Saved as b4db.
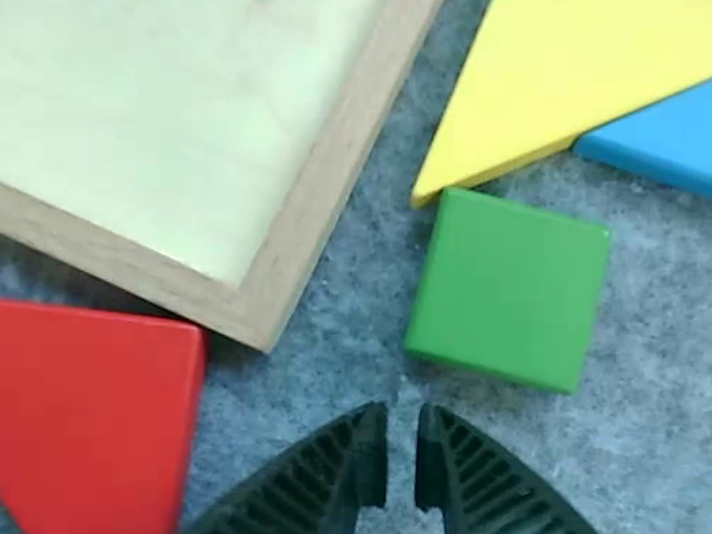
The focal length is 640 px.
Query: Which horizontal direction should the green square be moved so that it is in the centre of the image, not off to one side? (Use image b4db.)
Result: Left.
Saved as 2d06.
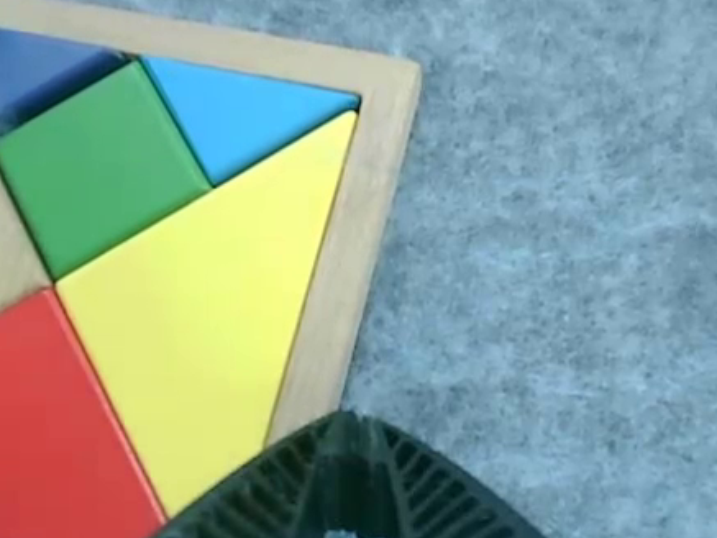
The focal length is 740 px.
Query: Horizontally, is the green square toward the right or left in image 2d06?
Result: Left.
